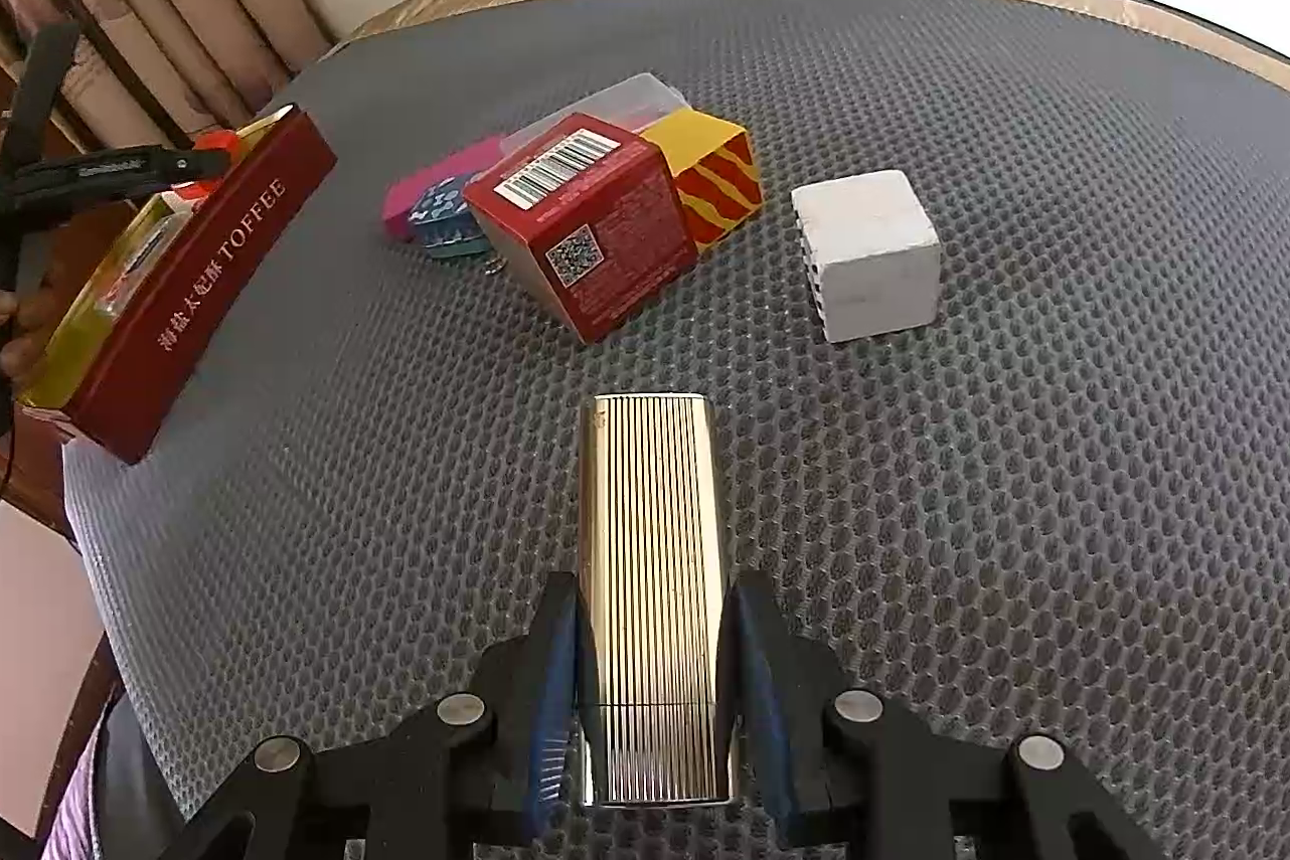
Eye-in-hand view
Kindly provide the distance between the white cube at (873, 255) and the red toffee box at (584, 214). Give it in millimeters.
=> Close to 75 mm.
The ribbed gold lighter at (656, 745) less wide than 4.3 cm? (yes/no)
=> yes
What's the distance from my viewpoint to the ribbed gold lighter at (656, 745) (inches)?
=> About 3.8 in from the camera.
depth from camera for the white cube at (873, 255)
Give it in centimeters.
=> The white cube at (873, 255) sits about 14.0 cm away.
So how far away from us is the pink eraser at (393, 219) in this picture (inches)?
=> The pink eraser at (393, 219) sits about 9.5 in away.
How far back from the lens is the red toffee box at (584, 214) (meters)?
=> Maybe 0.157 m.
